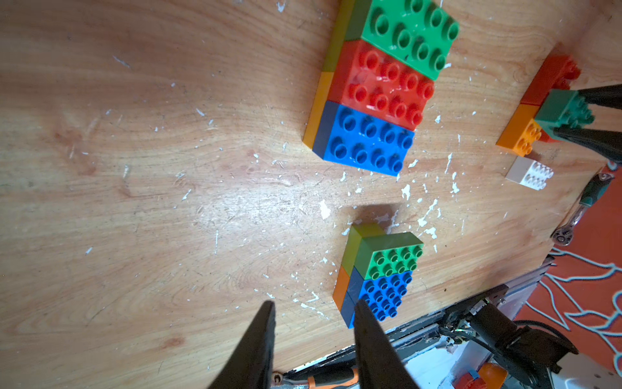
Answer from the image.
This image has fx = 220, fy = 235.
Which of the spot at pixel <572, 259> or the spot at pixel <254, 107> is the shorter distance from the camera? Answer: the spot at pixel <254, 107>
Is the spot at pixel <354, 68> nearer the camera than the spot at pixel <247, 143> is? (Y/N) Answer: Y
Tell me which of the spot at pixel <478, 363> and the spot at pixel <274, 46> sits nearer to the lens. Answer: the spot at pixel <274, 46>
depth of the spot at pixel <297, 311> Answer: 24.5 cm
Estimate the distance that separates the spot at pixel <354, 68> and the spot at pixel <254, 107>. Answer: 6.6 cm
